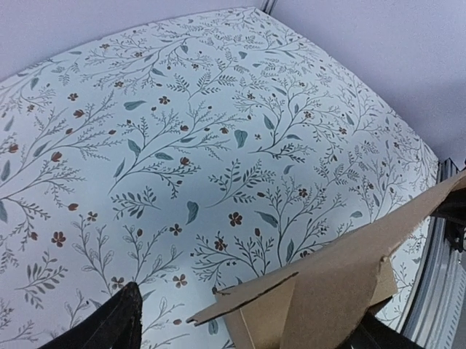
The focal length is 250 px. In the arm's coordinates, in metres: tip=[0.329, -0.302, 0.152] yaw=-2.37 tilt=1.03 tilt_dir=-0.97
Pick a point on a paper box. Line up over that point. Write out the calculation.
Paper box: pixel (308, 305)
Going straight down, the gripper lands at: (189, 305)
Gap right in the picture ≈ 0.022 m
Gap up in the picture ≈ -0.005 m
Picture right, in the arm's axes = (cos(yaw), sin(yaw)) = (cos(-2.37), sin(-2.37)) = (-0.717, -0.697)
Picture up, in the arm's axes = (-sin(yaw), cos(yaw)) = (0.697, -0.717)
Move = gap right * picture right + gap up * picture up = 0.022 * (-0.717, -0.697) + (-0.005) * (0.697, -0.717) = (-0.019, -0.012) m
Target = tip + move = (0.329, -0.302) + (-0.019, -0.012) = (0.310, -0.314) m
Length of the move = sqrt((-0.019)^2 + (-0.012)^2) = 0.022 m
Already lined up (within 0.02 m)? 0.022 >= 0.02, so no
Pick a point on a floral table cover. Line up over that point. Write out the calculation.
Floral table cover: pixel (185, 155)
Going straight down, the gripper lands at: (189, 305)
Gap right in the picture ≈ -0.017 m
Gap up in the picture ≈ 0.176 m
Picture right, in the arm's axes = (cos(yaw), sin(yaw)) = (cos(-2.37), sin(-2.37)) = (-0.717, -0.697)
Picture up, in the arm's axes = (-sin(yaw), cos(yaw)) = (0.697, -0.717)
Move = gap right * picture right + gap up * picture up = -0.017 * (-0.717, -0.697) + 0.176 * (0.697, -0.717) = (0.135, -0.114) m
Target = tip + move = (0.329, -0.302) + (0.135, -0.114) = (0.464, -0.416) m
Length of the move = sqrt(0.135^2 + (-0.114)^2) = 0.177 m
Already lined up (within 0.02 m)? 0.177 >= 0.02, so no
